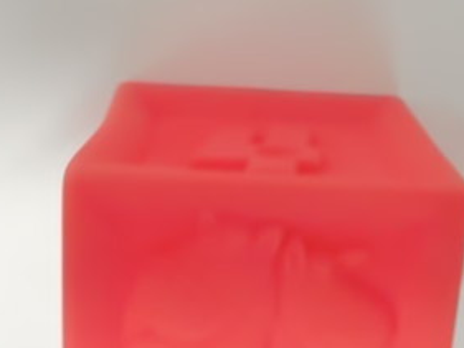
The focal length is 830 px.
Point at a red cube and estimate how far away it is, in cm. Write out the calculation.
Position in the image: (266, 243)
Endpoints: (64, 295), (455, 315)
Size in pixels = sqrt((455 - 64)^2 + (315 - 295)^2) = 392 px
Real size ≈ 5.4 cm
Distance = focal length * real size / size in pixels = 830 * 5.4 / 392 = 11.4 cm
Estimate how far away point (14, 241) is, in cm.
16.7
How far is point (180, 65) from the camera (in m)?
0.15
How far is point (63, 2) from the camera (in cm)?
15.2
